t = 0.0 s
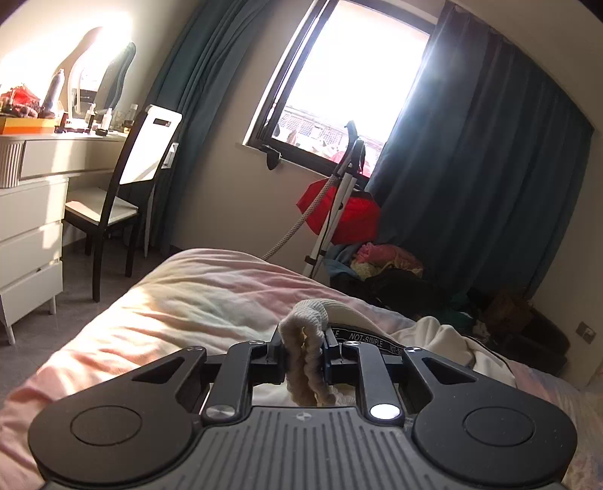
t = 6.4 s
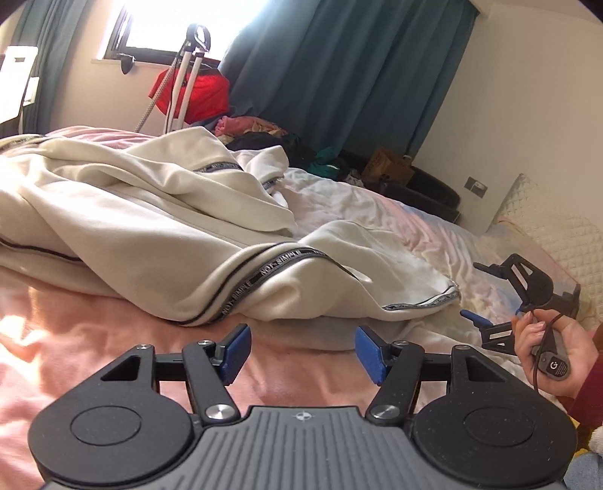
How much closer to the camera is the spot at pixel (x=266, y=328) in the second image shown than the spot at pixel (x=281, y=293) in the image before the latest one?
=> 0.30 m
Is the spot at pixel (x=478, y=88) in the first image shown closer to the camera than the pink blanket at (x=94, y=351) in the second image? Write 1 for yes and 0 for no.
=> 0
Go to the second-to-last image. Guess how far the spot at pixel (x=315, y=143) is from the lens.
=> 1.66 m
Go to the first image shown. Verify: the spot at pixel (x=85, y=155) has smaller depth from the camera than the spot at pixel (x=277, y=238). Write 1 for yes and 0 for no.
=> 1
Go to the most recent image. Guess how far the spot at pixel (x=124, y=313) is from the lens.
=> 0.20 m
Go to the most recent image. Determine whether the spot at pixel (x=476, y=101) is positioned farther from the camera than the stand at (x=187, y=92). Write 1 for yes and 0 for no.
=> 1
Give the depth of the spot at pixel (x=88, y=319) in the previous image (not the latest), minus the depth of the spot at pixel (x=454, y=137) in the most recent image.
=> -0.71 m
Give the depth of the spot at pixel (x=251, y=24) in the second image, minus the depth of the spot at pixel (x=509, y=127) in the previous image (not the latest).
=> -0.18 m
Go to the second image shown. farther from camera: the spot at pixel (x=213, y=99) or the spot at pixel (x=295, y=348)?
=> The spot at pixel (x=213, y=99)
